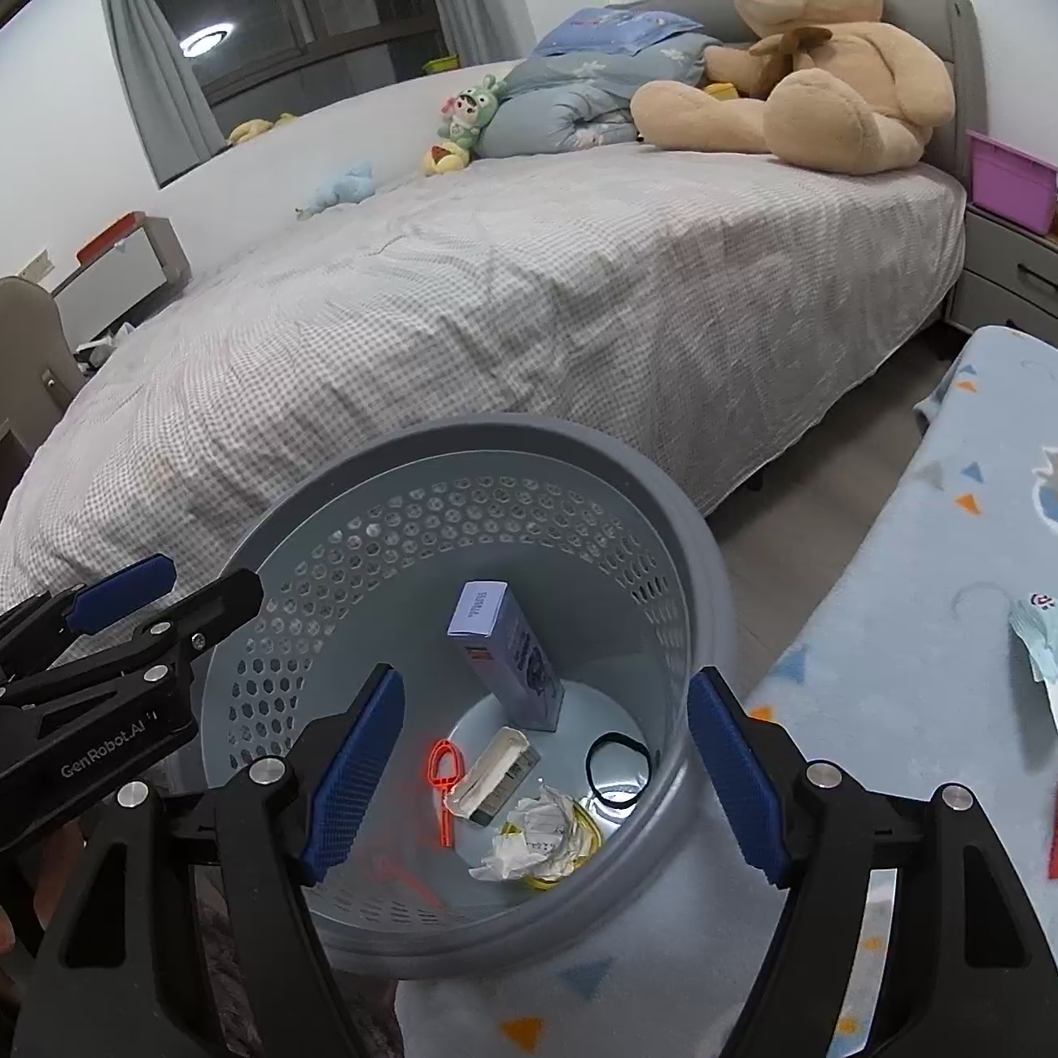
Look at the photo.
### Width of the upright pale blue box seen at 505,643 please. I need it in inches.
About 2.1 inches

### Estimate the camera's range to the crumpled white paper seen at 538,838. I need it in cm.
About 30.4 centimeters

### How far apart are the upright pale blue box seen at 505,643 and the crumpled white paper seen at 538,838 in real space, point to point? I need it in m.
About 0.142 meters

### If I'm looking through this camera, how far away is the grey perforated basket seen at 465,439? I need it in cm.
About 26.8 centimeters

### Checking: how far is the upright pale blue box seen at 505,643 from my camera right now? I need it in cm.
About 32.5 centimeters

